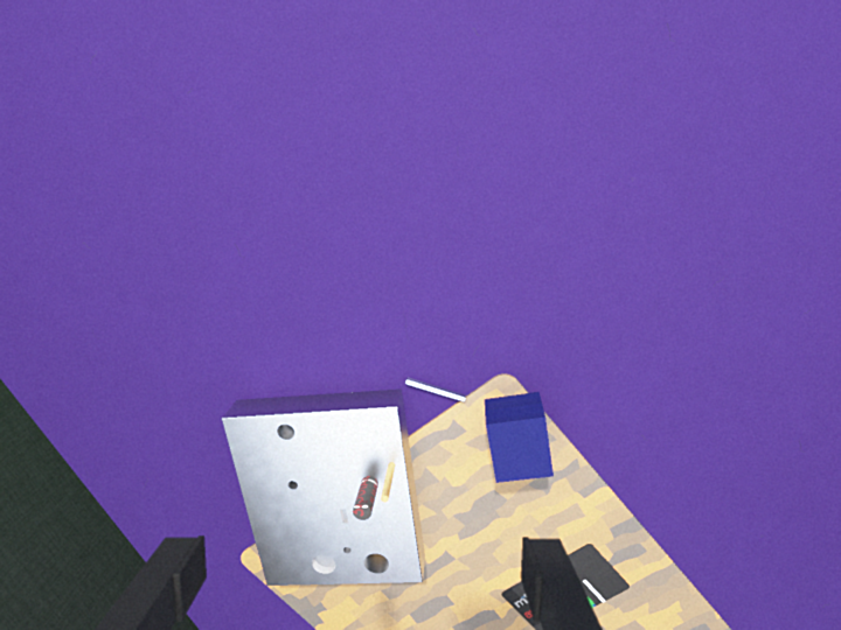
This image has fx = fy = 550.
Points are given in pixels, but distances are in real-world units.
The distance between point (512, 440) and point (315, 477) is 139 millimetres.
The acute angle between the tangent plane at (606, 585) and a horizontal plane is 0 deg.
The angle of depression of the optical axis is 69 deg.
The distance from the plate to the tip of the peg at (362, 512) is 29 millimetres.
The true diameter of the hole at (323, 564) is 18 millimetres.
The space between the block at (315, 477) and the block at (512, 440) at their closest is 56 millimetres.
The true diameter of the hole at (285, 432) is 13 millimetres.
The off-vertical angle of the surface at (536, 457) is 90 deg.
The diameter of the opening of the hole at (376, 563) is 19 millimetres.
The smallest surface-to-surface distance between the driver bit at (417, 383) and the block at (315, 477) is 6 millimetres.
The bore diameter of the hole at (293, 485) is 7 millimetres.
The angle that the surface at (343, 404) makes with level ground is 90 deg.
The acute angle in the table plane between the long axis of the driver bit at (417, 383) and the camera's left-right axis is 17 deg.
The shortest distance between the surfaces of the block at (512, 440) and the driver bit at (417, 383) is 13 millimetres.
